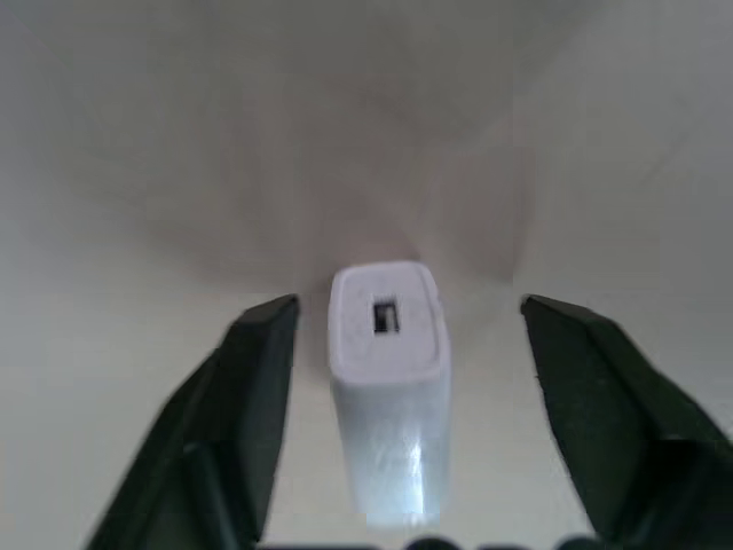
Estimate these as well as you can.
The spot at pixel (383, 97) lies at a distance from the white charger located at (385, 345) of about 2 inches.
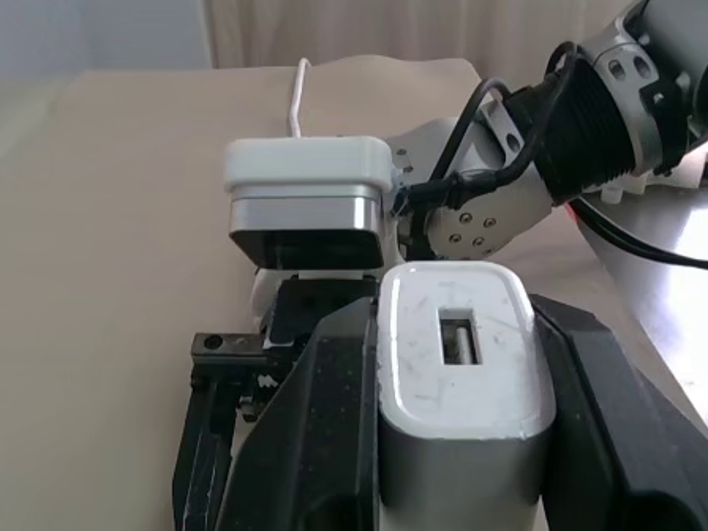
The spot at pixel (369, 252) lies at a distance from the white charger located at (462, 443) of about 4 inches.
